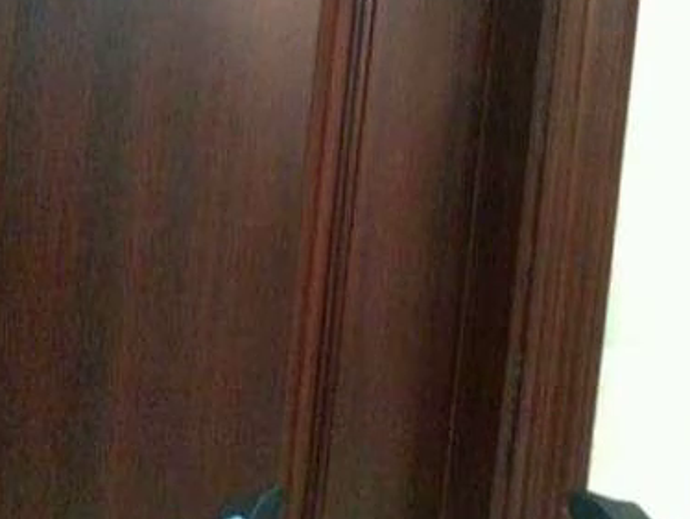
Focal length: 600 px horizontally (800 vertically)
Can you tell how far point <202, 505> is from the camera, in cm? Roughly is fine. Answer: 55
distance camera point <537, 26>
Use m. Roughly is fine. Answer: 0.50
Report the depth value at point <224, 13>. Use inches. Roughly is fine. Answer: 21
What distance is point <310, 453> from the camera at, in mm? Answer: 571
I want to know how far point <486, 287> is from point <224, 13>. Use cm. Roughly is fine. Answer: 29
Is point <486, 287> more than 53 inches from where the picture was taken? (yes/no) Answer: No
